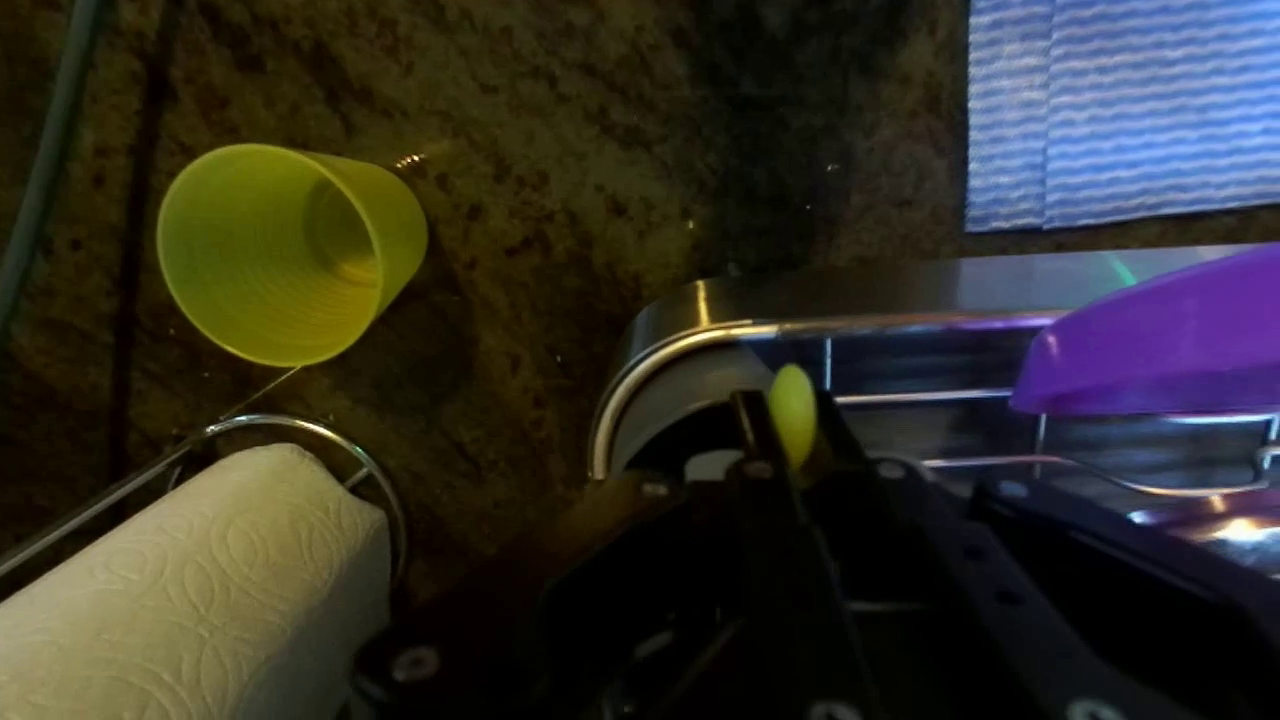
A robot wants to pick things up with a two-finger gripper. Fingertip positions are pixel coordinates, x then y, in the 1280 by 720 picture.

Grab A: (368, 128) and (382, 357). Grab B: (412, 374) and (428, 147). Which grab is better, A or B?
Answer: A

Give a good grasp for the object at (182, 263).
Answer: [[256, 126], [361, 356]]

